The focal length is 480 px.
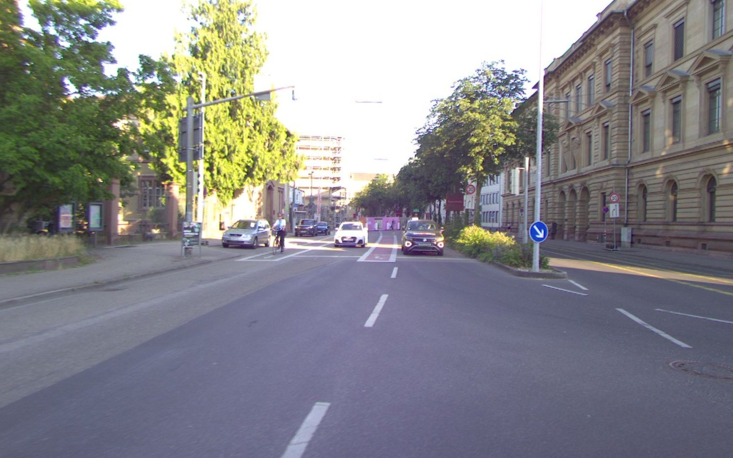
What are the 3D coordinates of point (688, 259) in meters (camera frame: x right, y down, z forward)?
(15.11, 1.37, 23.26)

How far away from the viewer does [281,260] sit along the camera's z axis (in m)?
17.9

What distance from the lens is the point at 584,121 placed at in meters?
42.4

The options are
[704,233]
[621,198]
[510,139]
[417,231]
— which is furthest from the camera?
[621,198]

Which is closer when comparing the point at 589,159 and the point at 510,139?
the point at 510,139

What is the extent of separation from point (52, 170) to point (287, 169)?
23975 millimetres

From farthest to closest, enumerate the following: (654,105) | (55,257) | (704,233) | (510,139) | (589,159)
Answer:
(589,159), (654,105), (704,233), (510,139), (55,257)

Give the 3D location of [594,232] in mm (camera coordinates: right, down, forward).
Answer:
(17908, 267, 38719)

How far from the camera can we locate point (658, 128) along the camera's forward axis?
3200cm

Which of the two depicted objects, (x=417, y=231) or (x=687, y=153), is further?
(x=687, y=153)

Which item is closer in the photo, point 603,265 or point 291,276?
point 291,276

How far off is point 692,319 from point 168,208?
82.6 feet

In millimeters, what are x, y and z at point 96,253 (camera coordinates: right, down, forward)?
(-9405, 834, 16605)

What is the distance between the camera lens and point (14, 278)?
34.4 feet

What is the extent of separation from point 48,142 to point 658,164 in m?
33.3

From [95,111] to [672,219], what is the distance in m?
31.6

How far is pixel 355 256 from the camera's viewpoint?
19403 millimetres

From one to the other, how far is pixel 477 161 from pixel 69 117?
1957cm

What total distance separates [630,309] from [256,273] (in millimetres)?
9118

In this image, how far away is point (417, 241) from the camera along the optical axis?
828 inches

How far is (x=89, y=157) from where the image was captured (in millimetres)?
13234

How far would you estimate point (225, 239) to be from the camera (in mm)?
23785

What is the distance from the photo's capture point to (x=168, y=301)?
8.81 m
